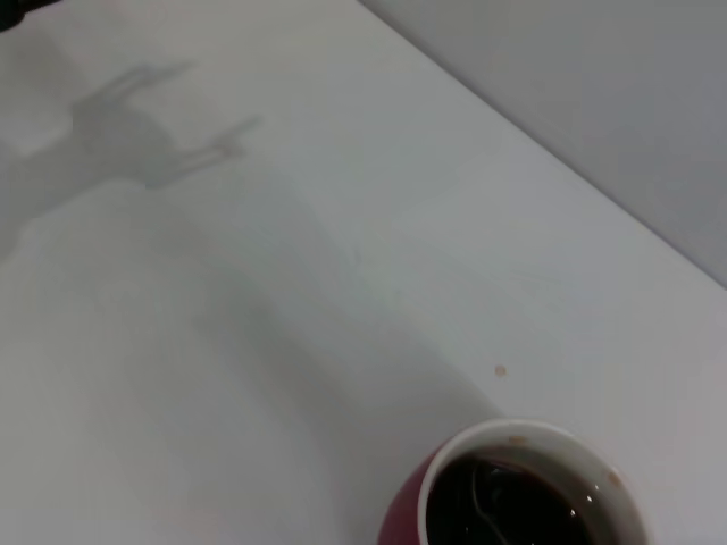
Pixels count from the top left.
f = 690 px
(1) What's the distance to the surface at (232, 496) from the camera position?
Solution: 31 cm
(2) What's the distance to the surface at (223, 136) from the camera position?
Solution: 43 cm
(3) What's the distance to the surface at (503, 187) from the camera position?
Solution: 44 cm
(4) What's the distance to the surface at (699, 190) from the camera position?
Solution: 38 cm
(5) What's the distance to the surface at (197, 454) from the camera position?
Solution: 32 cm
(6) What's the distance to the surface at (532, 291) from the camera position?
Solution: 39 cm
